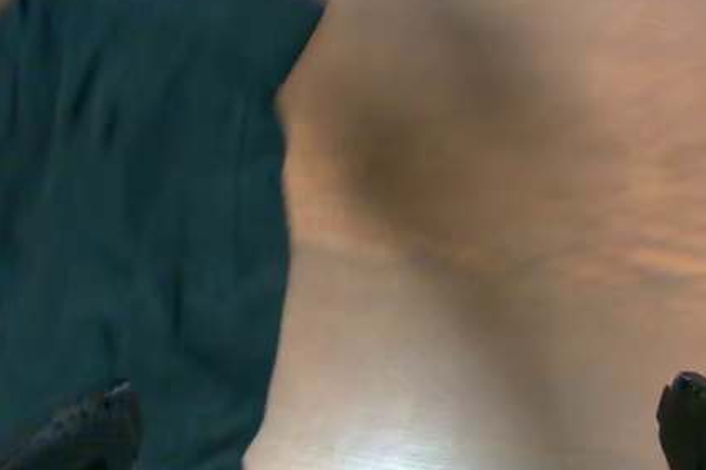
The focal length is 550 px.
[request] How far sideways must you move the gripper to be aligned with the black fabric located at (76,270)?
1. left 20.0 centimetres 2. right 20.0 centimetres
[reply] 1. left 20.0 centimetres
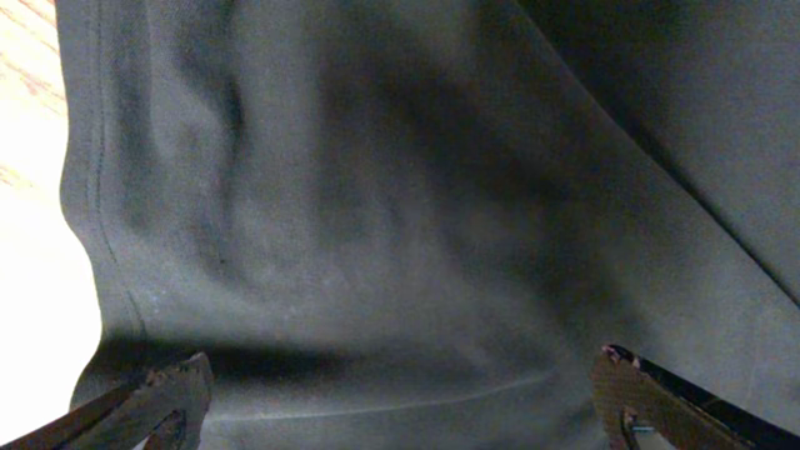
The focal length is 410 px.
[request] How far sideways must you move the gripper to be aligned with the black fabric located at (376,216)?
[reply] left 1.1 centimetres
